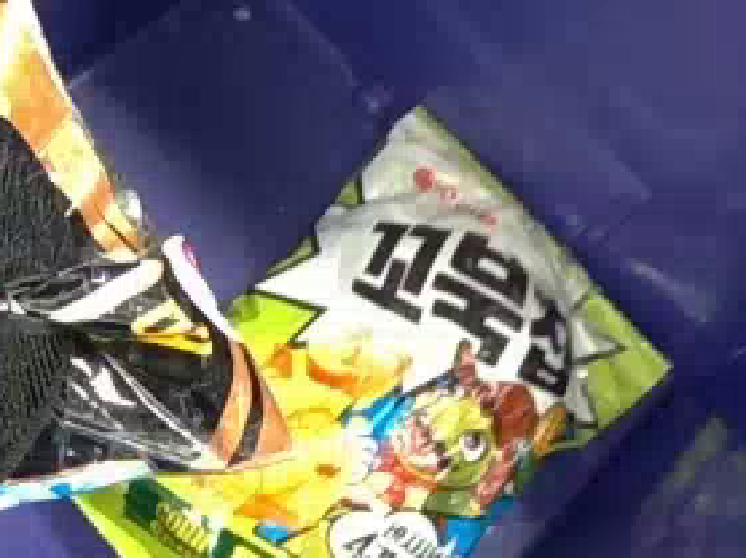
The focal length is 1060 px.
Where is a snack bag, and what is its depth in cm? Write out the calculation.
Location: (430, 339)
Edges: (235, 306), (487, 527)
Size in the image = √((487 − 235)² + (527 − 306)²) = 335 px
True size ≈ 12.4 cm
Depth = focal length × true size / size in the image = 1060 × 12.4 / 335 = 39.2 cm
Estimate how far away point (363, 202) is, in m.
0.420
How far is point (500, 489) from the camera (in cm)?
39.0
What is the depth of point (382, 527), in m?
0.370
